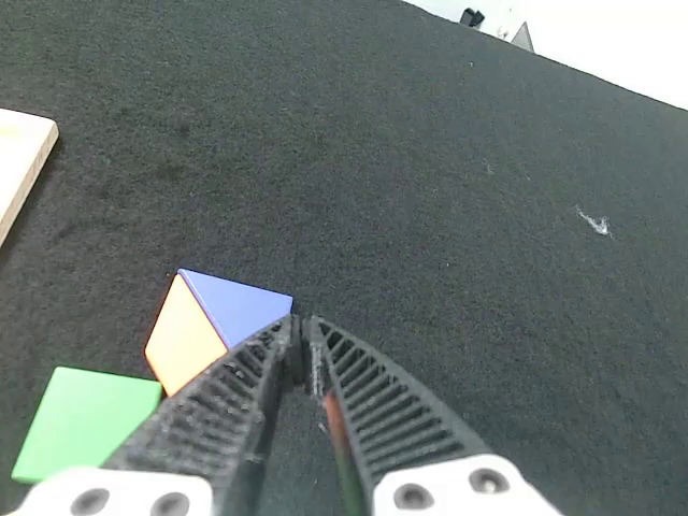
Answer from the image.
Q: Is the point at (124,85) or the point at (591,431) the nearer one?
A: point at (591,431)
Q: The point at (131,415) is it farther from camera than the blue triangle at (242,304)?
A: No.
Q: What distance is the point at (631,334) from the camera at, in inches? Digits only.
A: 9.3
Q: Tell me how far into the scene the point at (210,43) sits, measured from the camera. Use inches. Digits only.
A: 10.9
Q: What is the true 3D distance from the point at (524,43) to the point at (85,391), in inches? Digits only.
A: 38.8
